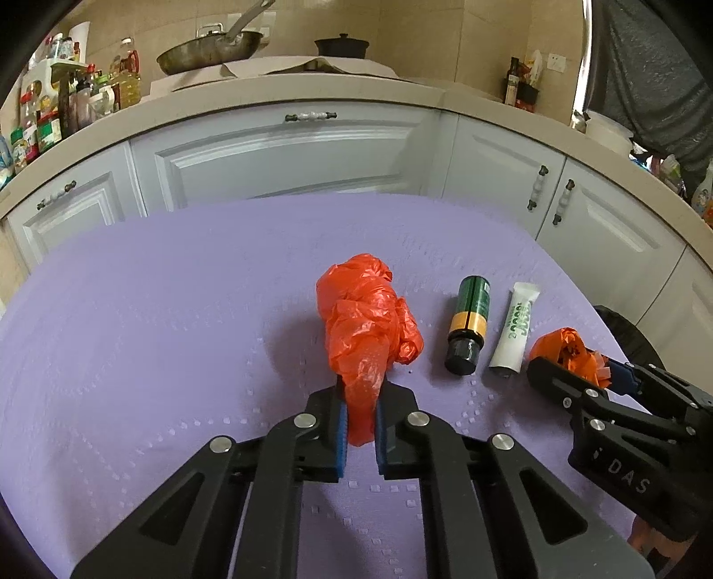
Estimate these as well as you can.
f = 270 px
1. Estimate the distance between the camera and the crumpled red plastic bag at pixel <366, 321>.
Roughly 11 centimetres.
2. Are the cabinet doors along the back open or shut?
The cabinet doors are shut.
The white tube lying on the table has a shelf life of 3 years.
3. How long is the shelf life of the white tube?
The white tube has a shelf life of 3 years.
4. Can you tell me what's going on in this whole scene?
This is a kitchen with pale cabinets, a beige counter and cookware and bottles on top. In front is a table with a purple covering, where a small dark green bottle and a white tube lie near a crumpled red plastic bag. Black gripper jaws reach in from the bottom, and another gripper is at the right beside something crumpled and orange.
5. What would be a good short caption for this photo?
Black grippers reach over a purple-covered table in a kitchen, with one holding a crumpled red plastic bag.
